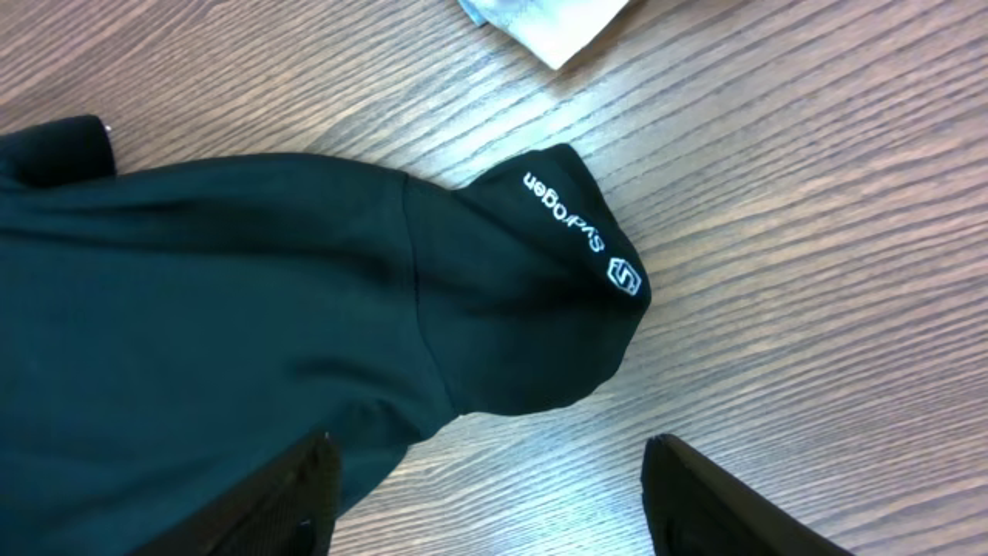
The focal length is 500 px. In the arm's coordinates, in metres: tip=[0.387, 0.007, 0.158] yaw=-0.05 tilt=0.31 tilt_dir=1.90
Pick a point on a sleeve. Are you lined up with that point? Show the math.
Sleeve: pixel (56, 153)
Where the gripper would land: (528, 303)
Error right in the picture ≈ -0.258 m
Error up in the picture ≈ 0.075 m
Picture right, in the arm's axes = (cos(yaw), sin(yaw)) = (cos(-0.05), sin(-0.05)) = (0.999, -0.050)
Picture up, in the arm's axes = (-sin(yaw), cos(yaw)) = (0.050, 0.999)
Move = error right × picture right + error up × picture up = -0.258 × (0.999, -0.050) + 0.075 × (0.050, 0.999) = (-0.254, 0.088) m
Goal = tip + move = (0.387, 0.007) + (-0.254, 0.088) = (0.133, 0.095) m
Length of the move = √((-0.254)² + 0.088²) = 0.269 m
Lined up (within 0.02 m)? 0.269 ≥ 0.02, so no
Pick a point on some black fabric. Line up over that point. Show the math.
Black fabric: pixel (255, 300)
Where the gripper would land: (528, 303)
Error right in the picture ≈ -0.143 m
Error up in the picture ≈ -0.002 m
Picture right, in the arm's axes = (cos(yaw), sin(yaw)) = (cos(-0.05), sin(-0.05)) = (0.999, -0.050)
Picture up, in the arm's axes = (-sin(yaw), cos(yaw)) = (0.050, 0.999)
Move = error right × picture right + error up × picture up = -0.143 × (0.999, -0.050) + (-0.002) × (0.050, 0.999) = (-0.143, 0.005) m
Goal = tip + move = (0.387, 0.007) + (-0.143, 0.005) = (0.244, 0.012) m
Length of the move = √((-0.143)² + 0.005²) = 0.143 m
Lined up to begin with (within 0.02 m)? 0.143 ≥ 0.02, so no
